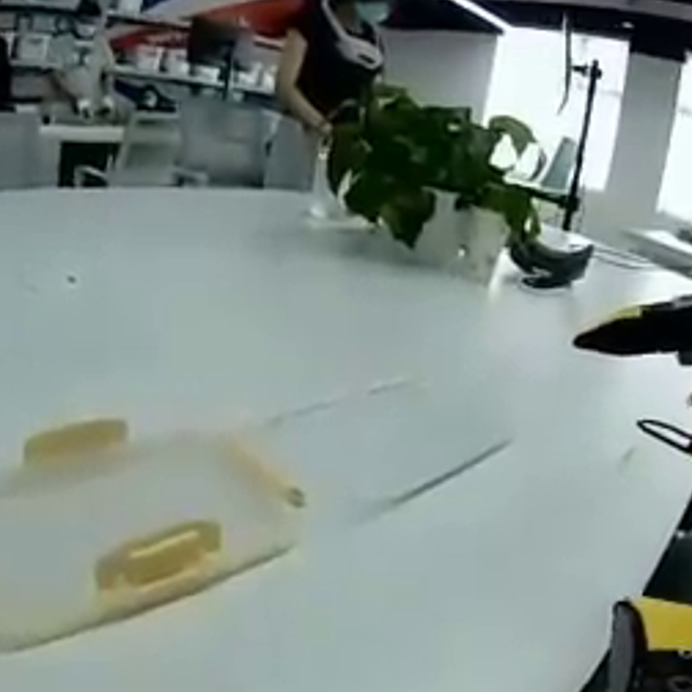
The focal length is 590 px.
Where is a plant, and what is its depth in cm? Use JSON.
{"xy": [405, 152], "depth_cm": 84.5}
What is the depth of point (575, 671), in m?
0.219
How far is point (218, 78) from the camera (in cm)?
423.8
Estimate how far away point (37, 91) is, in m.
4.058
